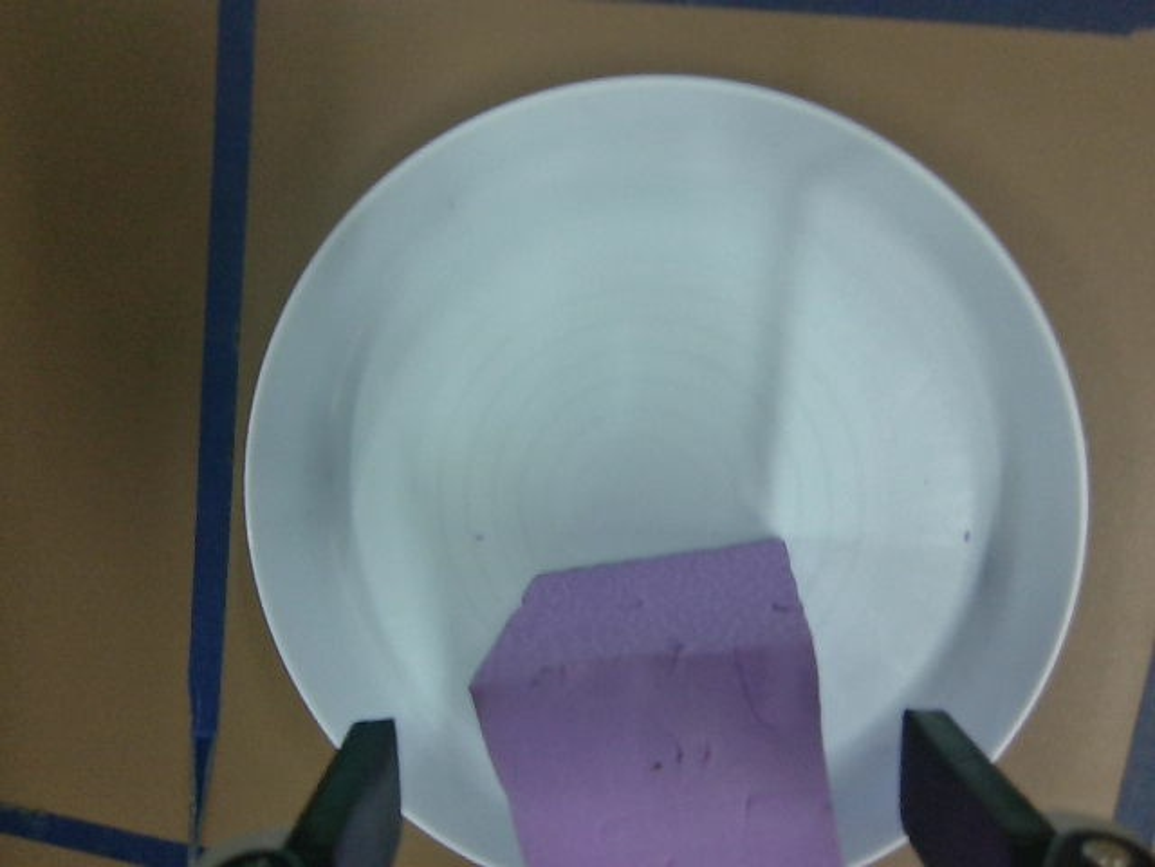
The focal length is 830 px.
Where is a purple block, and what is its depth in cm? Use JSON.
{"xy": [670, 703], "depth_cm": 15.9}
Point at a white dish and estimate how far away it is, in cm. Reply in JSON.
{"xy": [540, 307], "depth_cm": 20.4}
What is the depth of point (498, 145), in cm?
19.4
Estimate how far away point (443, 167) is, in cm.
19.6
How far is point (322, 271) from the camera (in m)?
0.202
